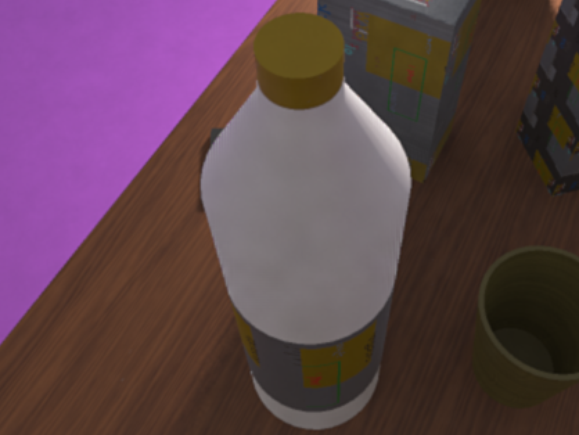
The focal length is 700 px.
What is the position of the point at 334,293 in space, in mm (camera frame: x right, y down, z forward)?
(19, 31, 291)

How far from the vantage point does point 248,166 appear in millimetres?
257

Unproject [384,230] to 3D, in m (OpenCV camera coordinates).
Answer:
(0.037, 0.005, 0.274)

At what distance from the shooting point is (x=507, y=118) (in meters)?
0.591

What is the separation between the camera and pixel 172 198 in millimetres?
567

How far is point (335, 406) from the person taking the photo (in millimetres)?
434

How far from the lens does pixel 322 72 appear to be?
0.219 meters

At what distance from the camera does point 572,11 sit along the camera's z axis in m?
0.446

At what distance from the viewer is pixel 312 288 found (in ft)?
0.934

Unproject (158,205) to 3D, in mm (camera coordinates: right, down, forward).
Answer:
(-104, -10, 564)

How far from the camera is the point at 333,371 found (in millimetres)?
377

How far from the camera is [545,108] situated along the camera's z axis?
1.706ft
